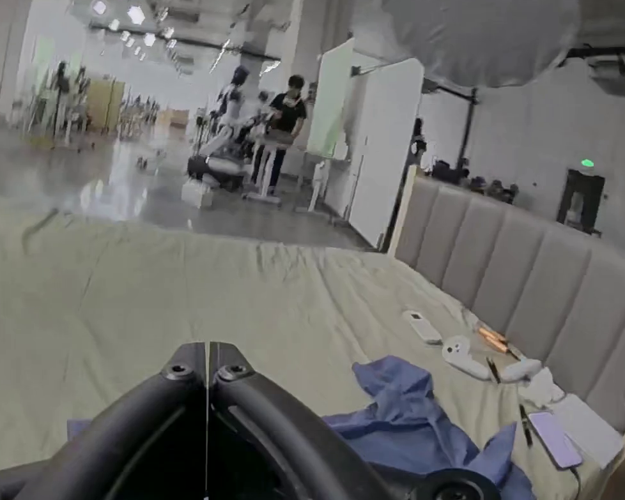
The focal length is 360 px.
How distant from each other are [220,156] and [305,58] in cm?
264.5

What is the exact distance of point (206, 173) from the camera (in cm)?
404.9

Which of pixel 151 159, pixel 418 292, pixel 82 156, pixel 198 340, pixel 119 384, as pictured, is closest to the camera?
pixel 119 384

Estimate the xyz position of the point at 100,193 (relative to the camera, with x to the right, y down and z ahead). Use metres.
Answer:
(-1.905, -0.478, 2.878)

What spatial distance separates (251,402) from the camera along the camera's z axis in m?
0.081

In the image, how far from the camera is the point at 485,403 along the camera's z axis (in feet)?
2.268

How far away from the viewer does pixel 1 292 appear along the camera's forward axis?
501 mm

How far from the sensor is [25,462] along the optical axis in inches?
10.73

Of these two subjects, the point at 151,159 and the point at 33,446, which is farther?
the point at 151,159

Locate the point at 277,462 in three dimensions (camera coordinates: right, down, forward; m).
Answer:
(-0.004, 0.045, 0.069)

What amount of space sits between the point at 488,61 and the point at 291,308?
123.4cm

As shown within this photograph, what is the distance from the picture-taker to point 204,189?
3289 mm

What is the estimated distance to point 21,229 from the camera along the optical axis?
75.0 centimetres

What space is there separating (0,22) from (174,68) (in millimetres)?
3511

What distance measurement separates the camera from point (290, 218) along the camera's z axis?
12.381ft

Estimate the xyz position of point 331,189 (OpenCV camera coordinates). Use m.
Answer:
(0.245, -0.742, 4.527)

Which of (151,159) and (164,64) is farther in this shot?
(164,64)

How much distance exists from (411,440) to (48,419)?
52.0 cm

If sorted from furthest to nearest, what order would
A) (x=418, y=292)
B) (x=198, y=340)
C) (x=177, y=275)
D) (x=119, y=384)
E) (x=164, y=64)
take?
(x=164, y=64), (x=418, y=292), (x=177, y=275), (x=198, y=340), (x=119, y=384)

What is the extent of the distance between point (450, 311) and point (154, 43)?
22.811ft

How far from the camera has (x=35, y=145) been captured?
384.3cm

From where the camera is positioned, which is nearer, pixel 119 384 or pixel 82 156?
pixel 119 384

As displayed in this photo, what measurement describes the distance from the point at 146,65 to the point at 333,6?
367.7cm
